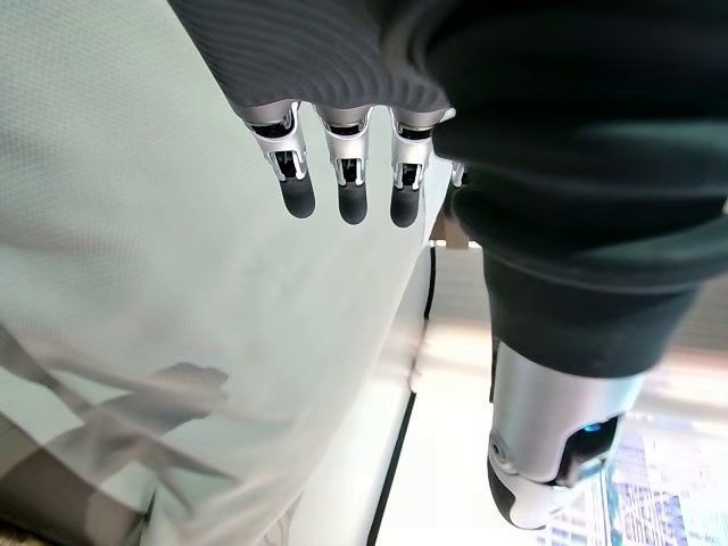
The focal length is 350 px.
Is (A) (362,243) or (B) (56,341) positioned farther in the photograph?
(A) (362,243)

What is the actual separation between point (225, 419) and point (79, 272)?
18.6 centimetres

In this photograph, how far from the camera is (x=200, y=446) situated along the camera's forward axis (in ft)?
1.155

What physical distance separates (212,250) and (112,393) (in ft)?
0.500

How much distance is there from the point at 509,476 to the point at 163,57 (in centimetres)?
26.5

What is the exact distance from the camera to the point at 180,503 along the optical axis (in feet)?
1.313

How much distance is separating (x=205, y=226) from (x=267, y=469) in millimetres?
289

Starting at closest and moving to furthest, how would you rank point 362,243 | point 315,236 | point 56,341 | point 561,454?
point 561,454
point 56,341
point 315,236
point 362,243

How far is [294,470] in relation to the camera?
1.443 ft

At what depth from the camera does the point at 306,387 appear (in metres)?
0.389

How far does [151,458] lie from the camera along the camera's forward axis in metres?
0.373

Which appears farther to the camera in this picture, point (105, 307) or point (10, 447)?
point (10, 447)

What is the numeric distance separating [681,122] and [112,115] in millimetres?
250

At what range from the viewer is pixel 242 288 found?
0.944ft

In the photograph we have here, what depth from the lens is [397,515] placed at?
204.6 cm

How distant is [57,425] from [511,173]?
0.426 m

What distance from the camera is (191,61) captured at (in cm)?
21.8

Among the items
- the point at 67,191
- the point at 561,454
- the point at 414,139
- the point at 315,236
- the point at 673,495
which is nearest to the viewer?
the point at 561,454

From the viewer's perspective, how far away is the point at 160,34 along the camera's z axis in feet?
0.662

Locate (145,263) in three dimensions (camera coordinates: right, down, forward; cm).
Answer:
(-15.0, -1.8, 23.3)

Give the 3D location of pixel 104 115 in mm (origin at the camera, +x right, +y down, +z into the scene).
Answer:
(-147, -95, 194)

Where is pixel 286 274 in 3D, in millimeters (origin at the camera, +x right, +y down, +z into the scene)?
(-80, -15, 323)

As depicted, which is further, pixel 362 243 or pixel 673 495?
pixel 673 495
